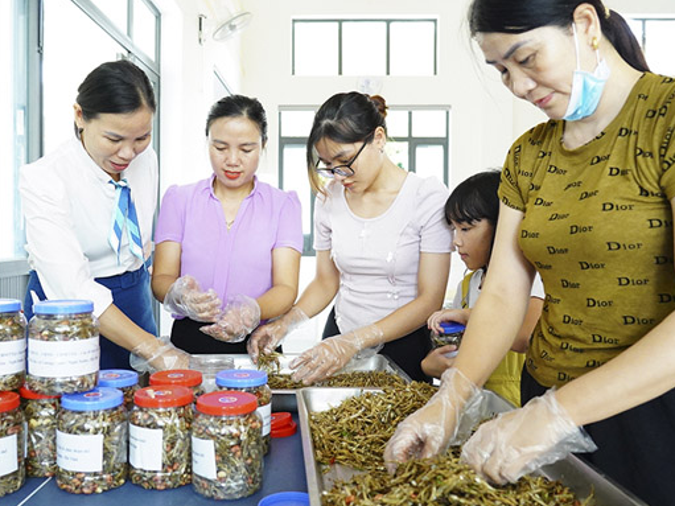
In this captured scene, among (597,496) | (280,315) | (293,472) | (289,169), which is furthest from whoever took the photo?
(289,169)

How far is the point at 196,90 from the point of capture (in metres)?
5.12

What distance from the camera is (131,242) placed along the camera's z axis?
182 cm

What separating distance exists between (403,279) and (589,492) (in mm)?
1095

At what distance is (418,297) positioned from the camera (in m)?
1.89

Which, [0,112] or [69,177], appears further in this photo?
[0,112]

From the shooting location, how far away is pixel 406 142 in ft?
26.9

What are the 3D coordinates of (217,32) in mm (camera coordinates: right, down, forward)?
(-879, -1612, 4645)

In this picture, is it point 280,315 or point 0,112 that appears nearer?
point 280,315

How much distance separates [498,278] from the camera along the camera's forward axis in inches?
53.3

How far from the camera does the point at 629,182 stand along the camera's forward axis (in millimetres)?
1047

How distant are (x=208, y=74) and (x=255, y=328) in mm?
4024

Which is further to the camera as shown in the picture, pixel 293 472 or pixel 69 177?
pixel 69 177

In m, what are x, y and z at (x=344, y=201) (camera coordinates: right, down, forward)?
(0.02, -0.17, 2.06)

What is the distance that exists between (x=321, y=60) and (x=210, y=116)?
6465 millimetres

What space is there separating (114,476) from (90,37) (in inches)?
121

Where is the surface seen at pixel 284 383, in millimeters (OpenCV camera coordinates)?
(-127, 311, 1548)

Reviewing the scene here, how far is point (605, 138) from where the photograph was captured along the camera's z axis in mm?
1112

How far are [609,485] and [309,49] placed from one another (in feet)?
25.8

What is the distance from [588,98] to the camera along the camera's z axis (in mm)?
1086

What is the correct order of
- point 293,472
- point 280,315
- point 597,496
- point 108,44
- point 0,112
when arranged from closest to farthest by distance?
1. point 597,496
2. point 293,472
3. point 280,315
4. point 0,112
5. point 108,44

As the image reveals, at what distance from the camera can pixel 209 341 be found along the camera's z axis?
6.73ft

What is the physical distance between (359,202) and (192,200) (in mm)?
543
